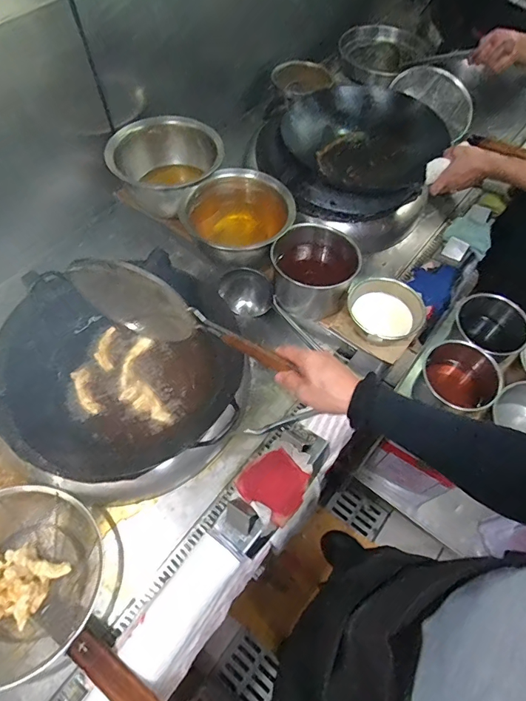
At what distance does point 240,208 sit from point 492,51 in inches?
33.62

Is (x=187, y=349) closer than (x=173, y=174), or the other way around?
(x=187, y=349)

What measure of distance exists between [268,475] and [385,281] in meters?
0.504

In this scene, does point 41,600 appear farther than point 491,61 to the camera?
No

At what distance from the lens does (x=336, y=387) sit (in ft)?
1.786

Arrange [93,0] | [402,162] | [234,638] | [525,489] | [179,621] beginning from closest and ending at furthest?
[525,489]
[179,621]
[93,0]
[402,162]
[234,638]

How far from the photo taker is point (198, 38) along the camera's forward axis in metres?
1.399

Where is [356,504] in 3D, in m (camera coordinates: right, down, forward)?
(0.336, 0.550, 1.483)

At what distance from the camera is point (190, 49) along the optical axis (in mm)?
1433

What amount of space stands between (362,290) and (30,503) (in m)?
0.806

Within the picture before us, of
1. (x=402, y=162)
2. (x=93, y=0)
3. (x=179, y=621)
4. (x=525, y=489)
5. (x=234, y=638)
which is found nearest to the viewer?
(x=525, y=489)

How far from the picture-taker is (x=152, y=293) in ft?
2.372

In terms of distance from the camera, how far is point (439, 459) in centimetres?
52.2

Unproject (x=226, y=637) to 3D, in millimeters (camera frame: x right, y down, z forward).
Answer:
(-113, 885, 1292)

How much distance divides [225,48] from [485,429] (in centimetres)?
149.7

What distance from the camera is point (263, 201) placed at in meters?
1.019

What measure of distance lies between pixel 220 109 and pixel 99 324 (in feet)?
3.544

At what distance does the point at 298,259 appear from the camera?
1.001m

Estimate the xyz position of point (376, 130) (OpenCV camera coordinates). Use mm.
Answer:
(317, -615, 1157)

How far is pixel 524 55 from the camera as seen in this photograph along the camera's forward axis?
109.7 centimetres

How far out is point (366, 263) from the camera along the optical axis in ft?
3.619

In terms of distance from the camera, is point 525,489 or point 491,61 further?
point 491,61

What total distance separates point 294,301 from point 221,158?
1.426 ft
